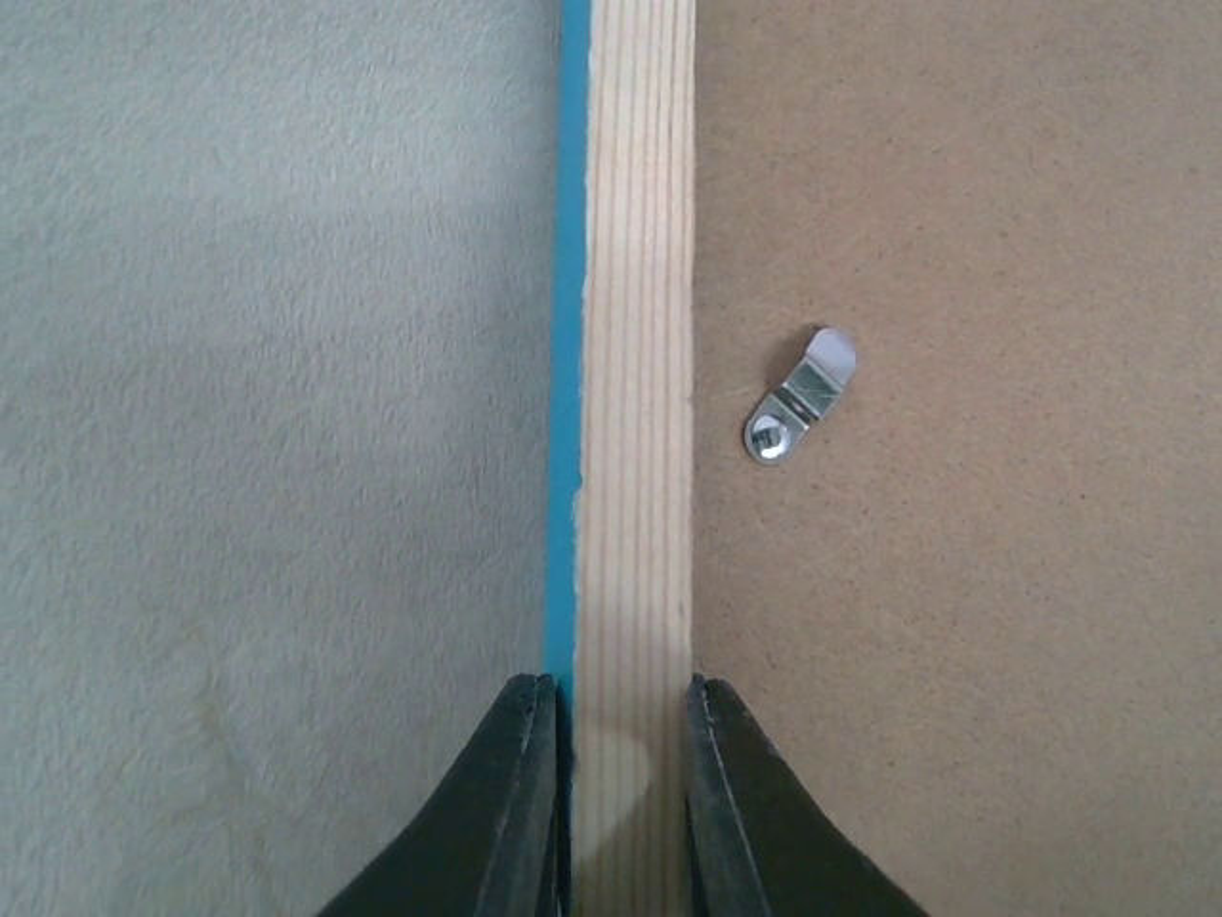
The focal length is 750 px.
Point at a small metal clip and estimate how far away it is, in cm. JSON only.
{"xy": [812, 390], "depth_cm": 11.0}
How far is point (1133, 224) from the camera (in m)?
0.134
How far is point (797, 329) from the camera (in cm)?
11.3
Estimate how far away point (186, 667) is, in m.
0.092
